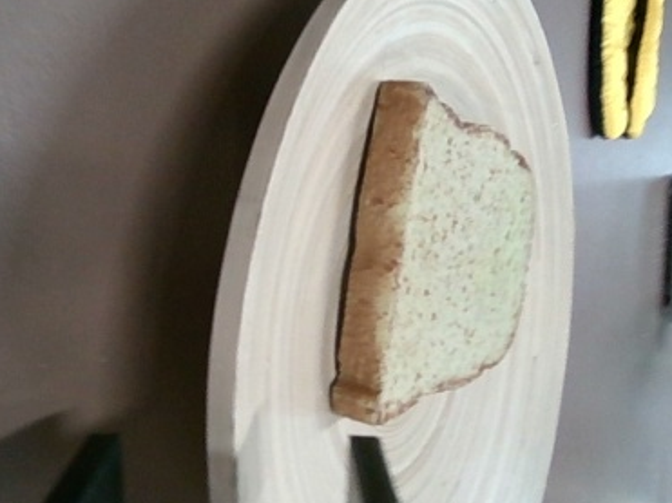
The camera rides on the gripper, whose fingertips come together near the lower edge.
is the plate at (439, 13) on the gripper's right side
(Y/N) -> Y
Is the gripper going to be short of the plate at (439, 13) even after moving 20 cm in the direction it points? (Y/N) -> N
